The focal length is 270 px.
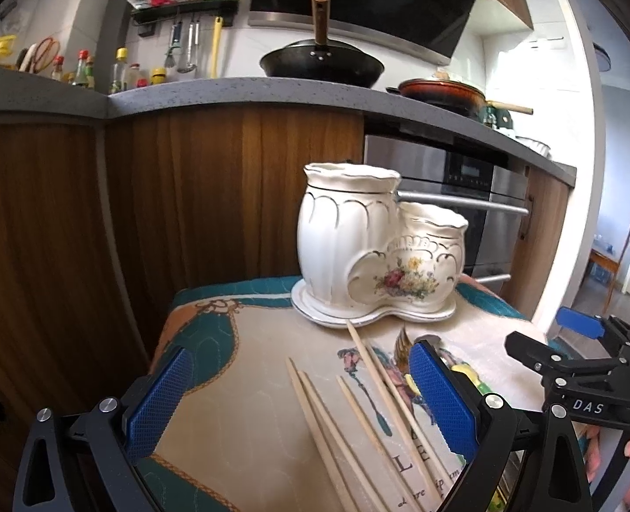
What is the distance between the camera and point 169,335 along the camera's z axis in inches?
9.00

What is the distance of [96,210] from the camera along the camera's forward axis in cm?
33.6

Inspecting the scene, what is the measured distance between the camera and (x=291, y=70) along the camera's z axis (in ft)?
1.896

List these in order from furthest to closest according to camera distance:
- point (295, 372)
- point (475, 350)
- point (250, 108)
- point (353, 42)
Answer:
point (353, 42) → point (250, 108) → point (475, 350) → point (295, 372)

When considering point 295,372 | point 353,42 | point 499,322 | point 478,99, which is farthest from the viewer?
point 353,42

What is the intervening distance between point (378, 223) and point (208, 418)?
0.638 ft

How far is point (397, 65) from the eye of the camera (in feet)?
3.043

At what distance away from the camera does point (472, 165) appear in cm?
54.7

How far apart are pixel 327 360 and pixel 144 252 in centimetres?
39.4

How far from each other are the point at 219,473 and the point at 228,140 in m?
0.436

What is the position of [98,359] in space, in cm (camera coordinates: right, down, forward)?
(-33.3, 15.5, 29.0)

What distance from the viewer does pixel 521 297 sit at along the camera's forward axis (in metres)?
0.850

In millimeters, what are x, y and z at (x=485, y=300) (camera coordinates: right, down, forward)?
(242, 58, 321)

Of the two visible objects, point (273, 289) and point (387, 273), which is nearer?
point (387, 273)

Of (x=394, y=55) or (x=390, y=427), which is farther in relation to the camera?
(x=394, y=55)

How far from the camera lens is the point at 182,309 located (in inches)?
10.50

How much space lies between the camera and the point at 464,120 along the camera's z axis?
0.465m

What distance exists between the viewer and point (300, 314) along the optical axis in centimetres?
28.0

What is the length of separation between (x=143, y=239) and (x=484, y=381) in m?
0.534

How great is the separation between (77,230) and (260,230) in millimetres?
315

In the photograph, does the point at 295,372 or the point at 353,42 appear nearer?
the point at 295,372

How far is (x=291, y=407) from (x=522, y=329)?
296 mm

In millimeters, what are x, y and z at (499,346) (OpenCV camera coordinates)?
(203, 95, 231)
